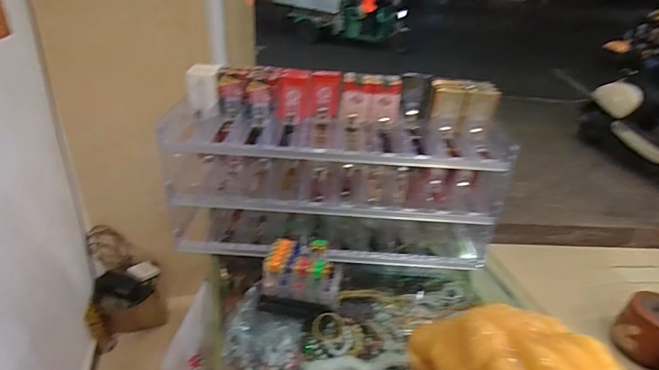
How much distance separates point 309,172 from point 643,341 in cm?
165.0

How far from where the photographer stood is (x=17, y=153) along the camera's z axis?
1.055 metres

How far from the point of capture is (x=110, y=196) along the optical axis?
1623 millimetres

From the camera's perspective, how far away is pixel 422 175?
0.898 meters

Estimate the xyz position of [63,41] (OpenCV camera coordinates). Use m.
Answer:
(-0.851, -0.461, 1.302)

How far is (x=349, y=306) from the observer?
0.853 m

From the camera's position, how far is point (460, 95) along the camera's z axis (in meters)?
0.785

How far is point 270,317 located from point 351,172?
0.345m

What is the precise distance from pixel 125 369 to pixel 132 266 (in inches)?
15.88

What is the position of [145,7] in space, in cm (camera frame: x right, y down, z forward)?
(-64.2, -61.8, 141.8)

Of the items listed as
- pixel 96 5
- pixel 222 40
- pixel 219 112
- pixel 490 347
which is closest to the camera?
pixel 490 347

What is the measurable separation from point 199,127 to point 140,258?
46.91 inches

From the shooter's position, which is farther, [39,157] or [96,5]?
[96,5]

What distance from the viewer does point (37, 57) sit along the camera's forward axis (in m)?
1.249

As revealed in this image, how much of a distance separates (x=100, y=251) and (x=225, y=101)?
3.752 feet

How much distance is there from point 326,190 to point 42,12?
1088mm

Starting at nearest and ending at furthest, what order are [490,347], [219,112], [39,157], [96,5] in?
[490,347], [219,112], [39,157], [96,5]

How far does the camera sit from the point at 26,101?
1.184 metres

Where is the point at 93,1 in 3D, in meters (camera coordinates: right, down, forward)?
(-0.773, -0.600, 1.330)

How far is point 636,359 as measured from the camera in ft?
5.508

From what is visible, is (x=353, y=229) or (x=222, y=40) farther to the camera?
(x=222, y=40)

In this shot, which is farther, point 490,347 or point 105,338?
point 105,338

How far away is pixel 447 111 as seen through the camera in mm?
802
